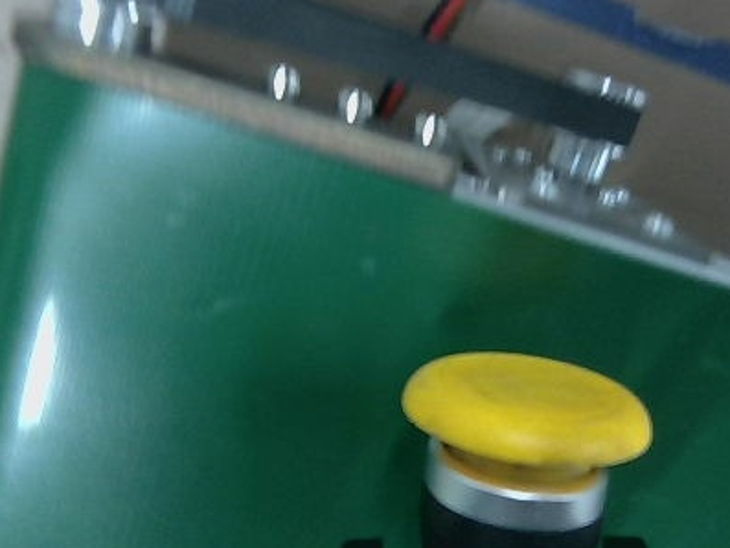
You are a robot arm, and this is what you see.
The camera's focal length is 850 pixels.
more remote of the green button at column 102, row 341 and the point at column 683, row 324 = not found
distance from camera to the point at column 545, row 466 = 13.8cm
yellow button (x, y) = column 526, row 412
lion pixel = not in this picture
